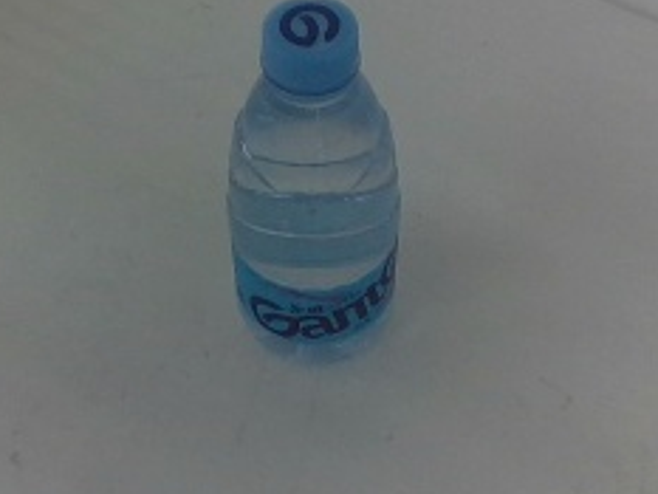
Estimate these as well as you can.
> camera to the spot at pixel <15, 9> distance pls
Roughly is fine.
0.64 m
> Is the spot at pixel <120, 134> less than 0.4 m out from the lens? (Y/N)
N
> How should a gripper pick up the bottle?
Grip it gently around the middle and keep it upright, because thin plastic can squash if squeezed too hard.
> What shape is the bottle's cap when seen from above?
Round, like a disc
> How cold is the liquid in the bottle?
I can't tell the liquid's temperature from a photo.
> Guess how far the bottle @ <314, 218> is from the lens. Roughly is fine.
0.45 m
